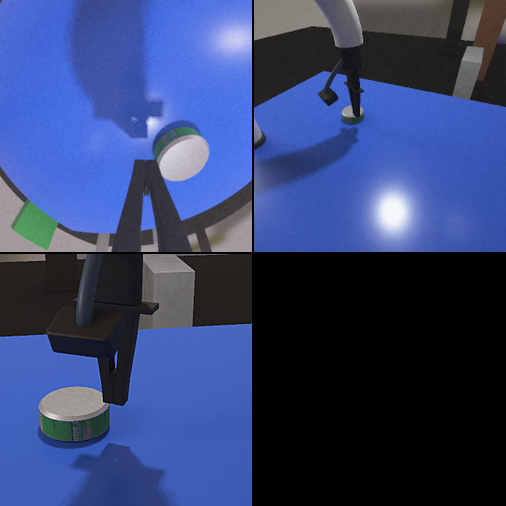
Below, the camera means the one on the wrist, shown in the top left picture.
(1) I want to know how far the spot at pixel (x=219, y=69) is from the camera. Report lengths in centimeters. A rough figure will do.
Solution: 12 centimeters or so.
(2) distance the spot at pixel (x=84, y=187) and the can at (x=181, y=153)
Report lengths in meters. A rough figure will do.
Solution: Estimated: 0.22 meters.
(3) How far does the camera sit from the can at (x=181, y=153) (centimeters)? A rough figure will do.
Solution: Close to 14 centimeters.
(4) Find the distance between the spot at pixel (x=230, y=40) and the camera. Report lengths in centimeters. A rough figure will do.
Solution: About 9 centimeters.
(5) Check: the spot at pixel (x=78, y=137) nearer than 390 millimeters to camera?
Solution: Yes
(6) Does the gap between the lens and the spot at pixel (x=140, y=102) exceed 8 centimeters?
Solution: Yes
